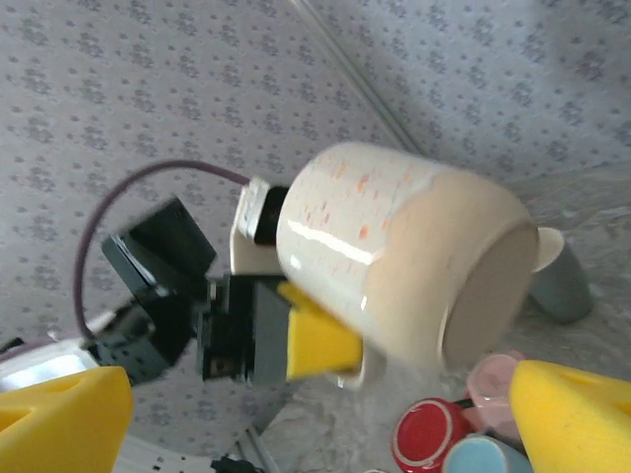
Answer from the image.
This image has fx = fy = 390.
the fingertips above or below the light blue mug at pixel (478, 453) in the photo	Above
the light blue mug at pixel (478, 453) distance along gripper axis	136 mm
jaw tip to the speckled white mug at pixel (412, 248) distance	66 mm
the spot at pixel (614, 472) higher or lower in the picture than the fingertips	Lower
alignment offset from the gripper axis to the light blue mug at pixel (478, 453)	Right by 132 mm and down by 221 mm
